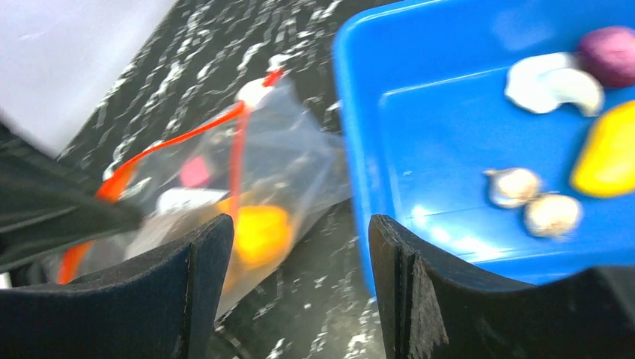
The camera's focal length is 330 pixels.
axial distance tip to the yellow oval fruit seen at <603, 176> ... 12.3 centimeters.
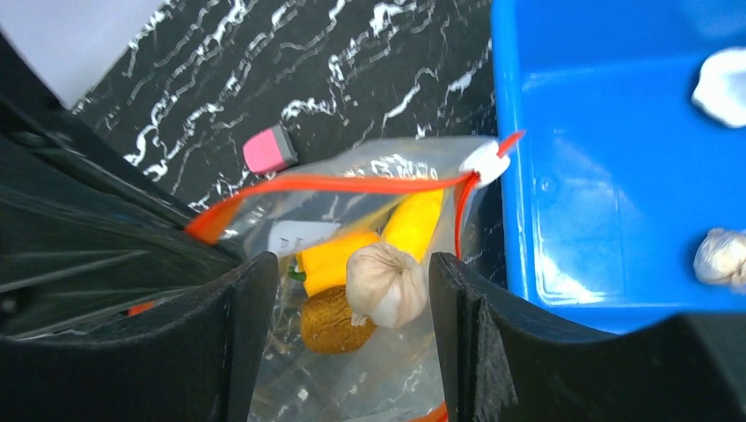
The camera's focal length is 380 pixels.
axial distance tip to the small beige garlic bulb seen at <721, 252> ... 8.8 centimeters.
